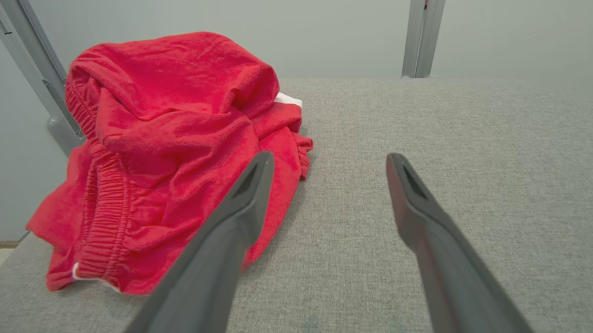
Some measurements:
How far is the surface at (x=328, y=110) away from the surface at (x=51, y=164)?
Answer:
660 millimeters.
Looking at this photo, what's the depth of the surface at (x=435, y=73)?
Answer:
669 millimeters.
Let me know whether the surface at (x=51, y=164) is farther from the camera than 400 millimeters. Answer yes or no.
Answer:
Yes.
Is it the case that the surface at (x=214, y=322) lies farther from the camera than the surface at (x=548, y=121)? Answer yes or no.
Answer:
No.
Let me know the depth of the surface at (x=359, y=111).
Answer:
321 millimeters.
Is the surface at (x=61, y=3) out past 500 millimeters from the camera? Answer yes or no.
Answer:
Yes.
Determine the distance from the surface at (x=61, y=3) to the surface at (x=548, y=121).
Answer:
1030 millimeters.
